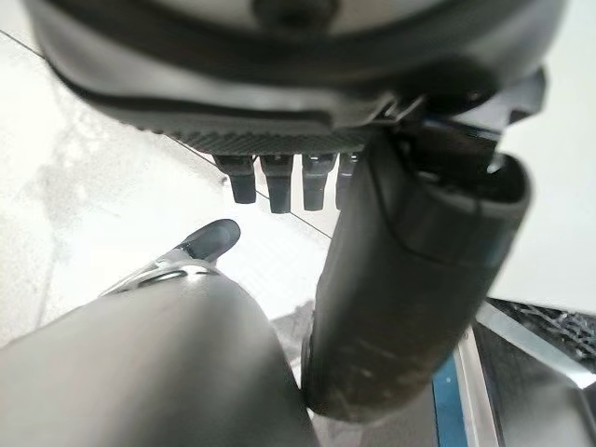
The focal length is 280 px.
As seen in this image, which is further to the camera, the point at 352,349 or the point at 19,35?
the point at 19,35

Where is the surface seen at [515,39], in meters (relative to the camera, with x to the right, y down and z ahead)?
(0.034, -0.033, 0.047)

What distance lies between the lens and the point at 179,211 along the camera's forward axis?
60.0cm

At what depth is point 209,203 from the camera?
623 millimetres

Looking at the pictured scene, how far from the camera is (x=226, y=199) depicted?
635mm

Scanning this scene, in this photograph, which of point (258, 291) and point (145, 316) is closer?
point (145, 316)

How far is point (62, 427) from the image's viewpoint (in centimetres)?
6.3

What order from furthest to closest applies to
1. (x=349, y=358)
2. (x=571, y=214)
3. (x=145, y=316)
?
(x=571, y=214) → (x=145, y=316) → (x=349, y=358)

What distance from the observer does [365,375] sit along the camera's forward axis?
7.4 cm

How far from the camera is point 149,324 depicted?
102 mm

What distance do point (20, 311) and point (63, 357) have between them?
0.612m

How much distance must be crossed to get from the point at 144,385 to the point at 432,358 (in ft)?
0.243

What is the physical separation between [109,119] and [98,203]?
0.169 m

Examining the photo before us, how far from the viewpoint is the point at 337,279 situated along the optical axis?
0.227ft

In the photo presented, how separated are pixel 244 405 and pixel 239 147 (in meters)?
0.071

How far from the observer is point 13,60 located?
515mm

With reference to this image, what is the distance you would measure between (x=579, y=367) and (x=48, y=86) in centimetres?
136.0

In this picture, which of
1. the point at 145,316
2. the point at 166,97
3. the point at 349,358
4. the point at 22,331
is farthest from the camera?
the point at 22,331

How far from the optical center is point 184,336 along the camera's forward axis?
9.4 cm

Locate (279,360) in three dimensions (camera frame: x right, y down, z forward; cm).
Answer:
(-1.1, 4.5, 10.1)

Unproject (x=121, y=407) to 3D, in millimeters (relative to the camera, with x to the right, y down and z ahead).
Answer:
(-46, 41, 68)

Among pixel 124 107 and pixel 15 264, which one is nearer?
pixel 124 107

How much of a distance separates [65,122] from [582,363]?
1302mm
